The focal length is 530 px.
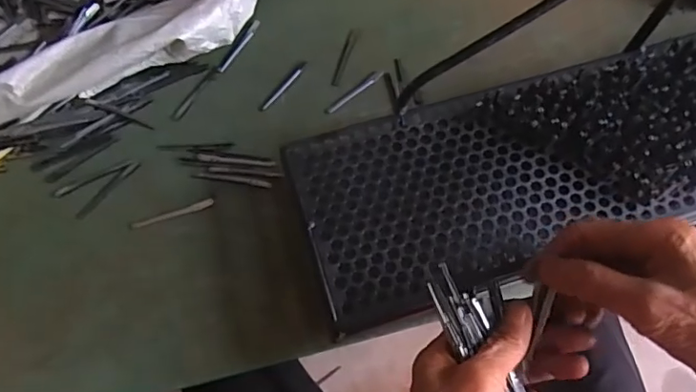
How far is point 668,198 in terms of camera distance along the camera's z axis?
1.243 feet

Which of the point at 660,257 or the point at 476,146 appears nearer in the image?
the point at 660,257

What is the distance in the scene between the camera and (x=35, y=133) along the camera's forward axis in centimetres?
44.9

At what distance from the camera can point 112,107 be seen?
1.562ft

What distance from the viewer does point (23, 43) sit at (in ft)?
1.663

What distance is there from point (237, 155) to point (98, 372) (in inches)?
7.82

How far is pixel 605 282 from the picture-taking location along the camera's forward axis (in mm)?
283

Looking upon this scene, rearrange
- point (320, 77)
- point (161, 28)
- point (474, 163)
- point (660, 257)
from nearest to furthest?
point (660, 257)
point (474, 163)
point (161, 28)
point (320, 77)

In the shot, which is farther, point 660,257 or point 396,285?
point 396,285

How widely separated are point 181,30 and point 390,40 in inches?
7.71

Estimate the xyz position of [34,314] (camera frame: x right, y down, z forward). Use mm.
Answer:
(-242, 91, 420)

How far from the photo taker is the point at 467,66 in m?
0.509

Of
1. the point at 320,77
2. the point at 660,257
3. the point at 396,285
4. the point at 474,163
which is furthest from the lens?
the point at 320,77

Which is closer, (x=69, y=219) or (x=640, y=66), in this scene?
(x=640, y=66)

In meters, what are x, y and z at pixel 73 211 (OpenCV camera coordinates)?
(-0.227, 0.013, 0.448)

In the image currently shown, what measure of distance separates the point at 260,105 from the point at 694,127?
0.350m

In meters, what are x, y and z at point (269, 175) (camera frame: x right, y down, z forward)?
(-0.066, -0.018, 0.454)

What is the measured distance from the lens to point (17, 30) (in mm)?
505

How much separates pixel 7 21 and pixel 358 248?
0.413 meters

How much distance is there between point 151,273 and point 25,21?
281 millimetres

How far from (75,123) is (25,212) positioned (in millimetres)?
84

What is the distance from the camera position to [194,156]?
0.464 metres

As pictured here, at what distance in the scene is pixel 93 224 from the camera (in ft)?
1.469
